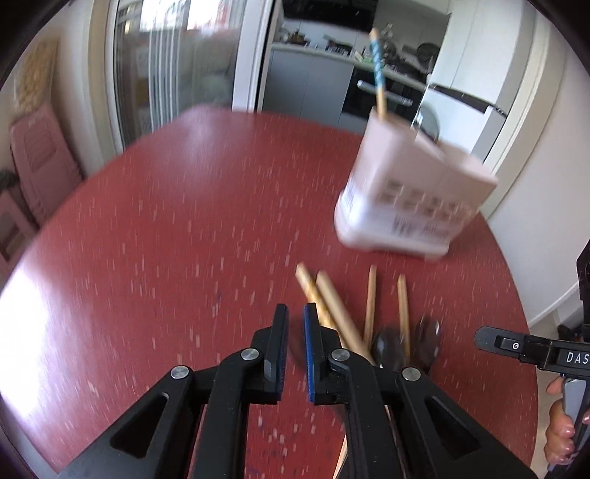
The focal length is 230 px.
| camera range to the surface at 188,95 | 54.4 cm |
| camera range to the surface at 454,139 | 56.6 cm |
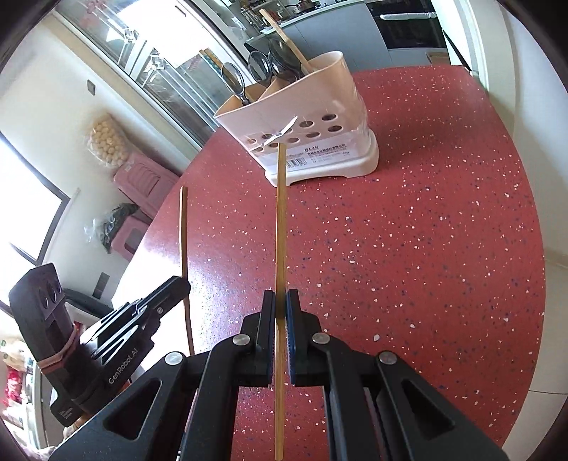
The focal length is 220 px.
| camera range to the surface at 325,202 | 23.4 cm |
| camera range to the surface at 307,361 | 6.3 cm |
